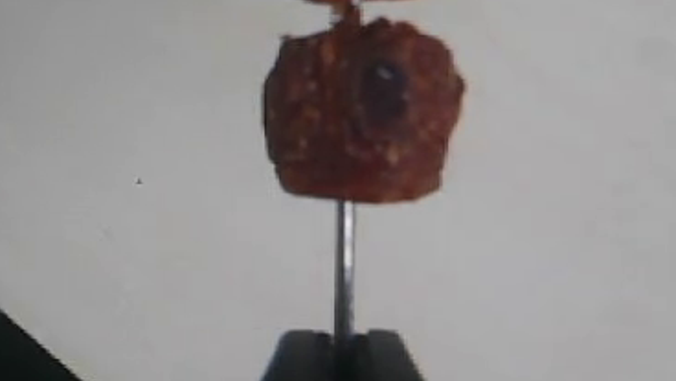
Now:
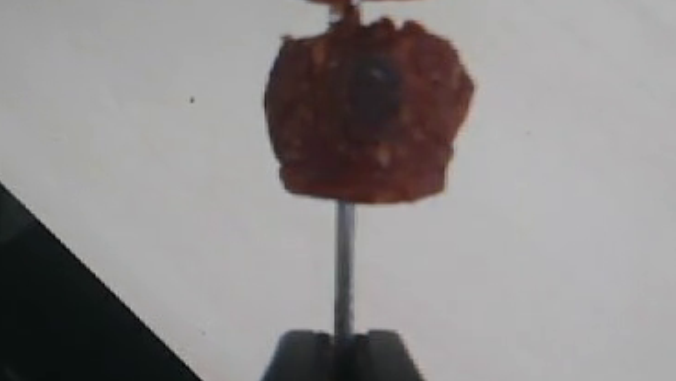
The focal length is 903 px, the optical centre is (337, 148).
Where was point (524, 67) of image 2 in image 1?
hidden
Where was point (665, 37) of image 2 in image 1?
[559, 93]
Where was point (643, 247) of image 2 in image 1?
[561, 288]
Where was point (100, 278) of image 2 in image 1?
[63, 363]
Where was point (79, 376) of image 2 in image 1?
out of view
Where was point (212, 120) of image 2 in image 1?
[159, 200]
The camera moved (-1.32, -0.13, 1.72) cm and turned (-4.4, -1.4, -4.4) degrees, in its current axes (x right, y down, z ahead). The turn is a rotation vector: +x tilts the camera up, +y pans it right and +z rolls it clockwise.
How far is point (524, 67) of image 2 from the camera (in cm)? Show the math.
In image 1: hidden, so can't triangulate
Depth ≈ 24.2 cm
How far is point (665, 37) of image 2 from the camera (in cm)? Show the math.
In image 1: (559, 93)
Lens distortion: small
Without the rotation = (559, 93) rotated by (4.4, 1.4, 4.4) degrees = (590, 41)
Disparity in x = 590 − 665 = -75 px
Pixels from centre = 590 − 337 = 253 px
Depth = (focal length × move right − pixels from centre × move ahead) / disparity = (903 × (-1.32) − 253 × 1.72) / (-75) = (-1191.96 − 435.16) / (-75) = -1627.12 / (-75) = 21.7 cm
